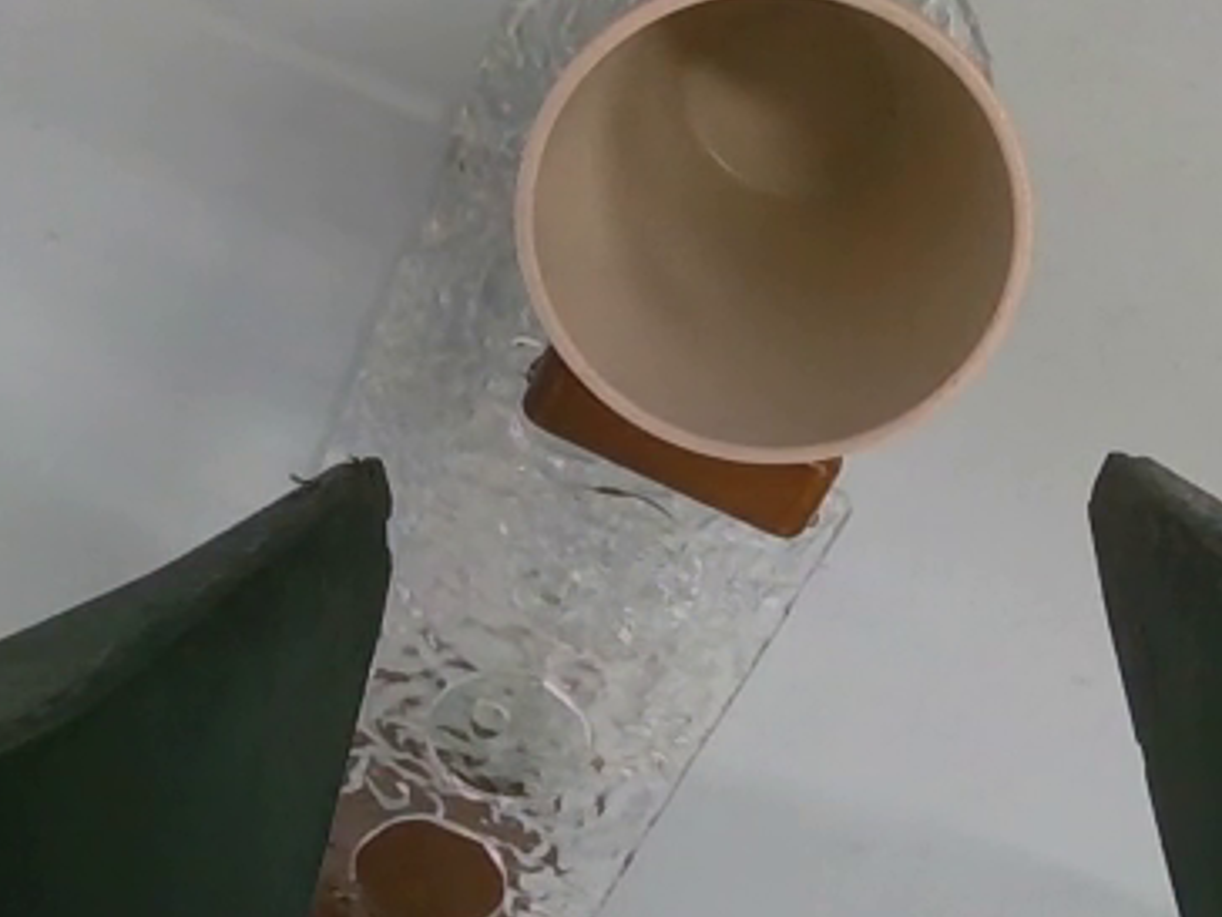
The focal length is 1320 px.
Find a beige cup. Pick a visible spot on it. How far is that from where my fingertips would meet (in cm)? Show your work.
Where the fingertips would meet: pixel (740, 459), depth ~ 14.9 cm
Beige cup: pixel (770, 206), depth ~ 30.3 cm
Forward = object depth - fingertip depth = 30.3 - 14.9 = 15.4 cm
Right of the fingertips ~ 0.5 cm
Down from the fingertips ~ -4.0 cm
Total distance = sqrt(forward**2 + right**2 + down**2) = sqrt(15.4**2 + 0.5**2 + (-4.0)**2) = 15.9 cm
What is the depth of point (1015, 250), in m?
0.20
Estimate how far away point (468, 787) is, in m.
0.29
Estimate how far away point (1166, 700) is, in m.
0.12
